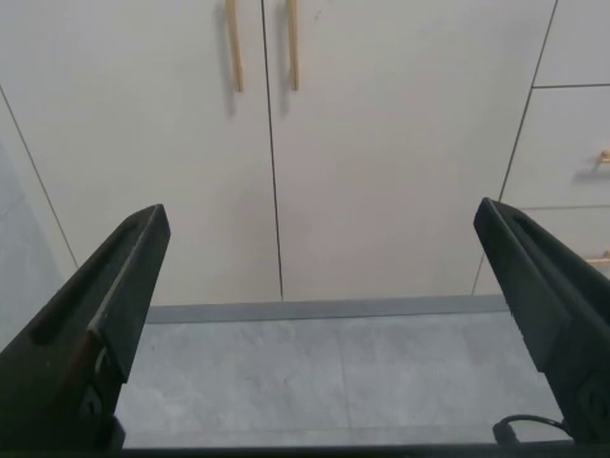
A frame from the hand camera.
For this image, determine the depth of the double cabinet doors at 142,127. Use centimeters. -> 67.3 centimetres
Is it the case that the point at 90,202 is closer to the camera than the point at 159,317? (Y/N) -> Y
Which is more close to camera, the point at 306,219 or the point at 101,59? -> the point at 101,59
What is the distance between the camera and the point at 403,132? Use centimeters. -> 71.0 centimetres
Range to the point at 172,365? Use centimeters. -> 94.6 centimetres
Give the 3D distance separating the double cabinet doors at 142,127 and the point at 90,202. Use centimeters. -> 18.6 centimetres
